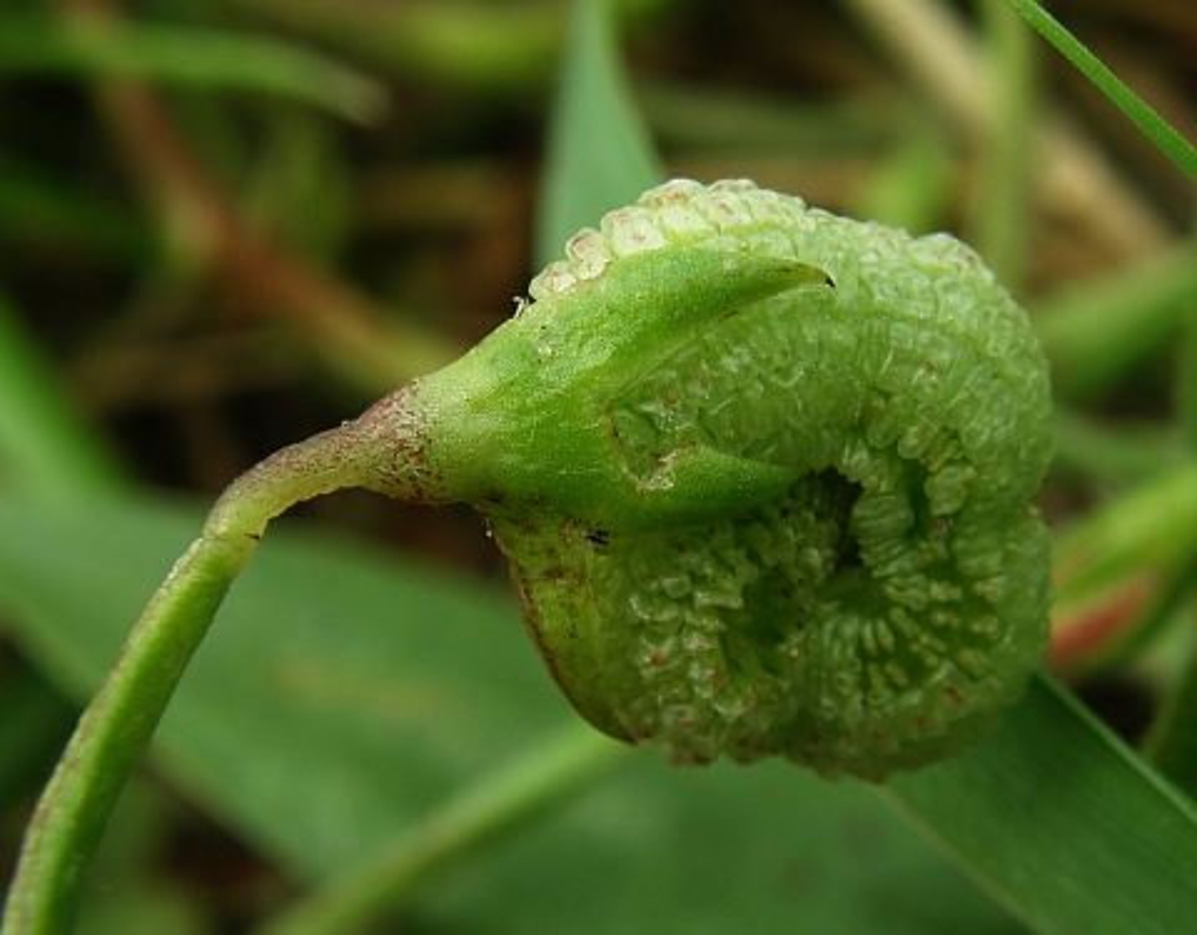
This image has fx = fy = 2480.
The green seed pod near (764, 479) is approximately 1.1 centimetres in width.
